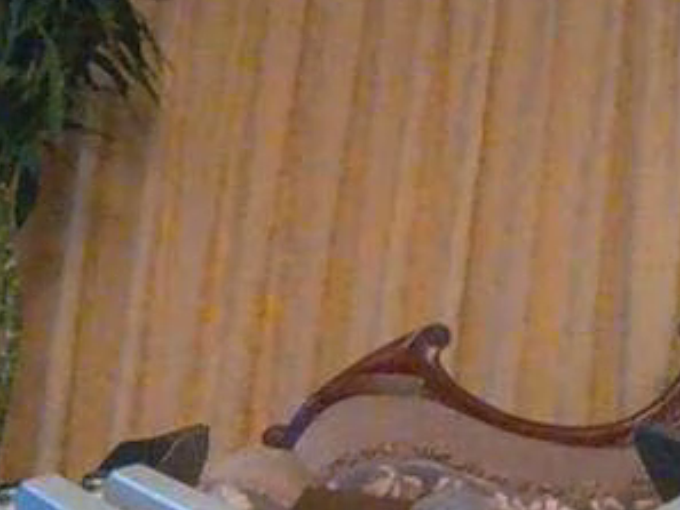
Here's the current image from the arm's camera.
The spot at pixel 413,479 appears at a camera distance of 1647 mm.
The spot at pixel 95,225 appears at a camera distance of 2539 mm.
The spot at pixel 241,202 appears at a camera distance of 2511 mm.
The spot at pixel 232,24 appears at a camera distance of 2523 mm.
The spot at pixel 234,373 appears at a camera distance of 2512 mm.
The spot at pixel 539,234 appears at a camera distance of 2424 mm.
